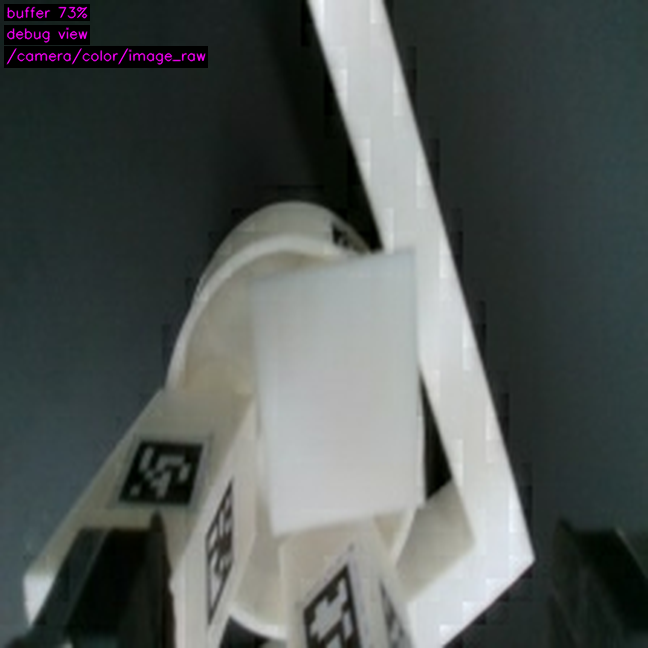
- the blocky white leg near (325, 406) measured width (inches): 1.3
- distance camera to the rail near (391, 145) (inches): 6.1
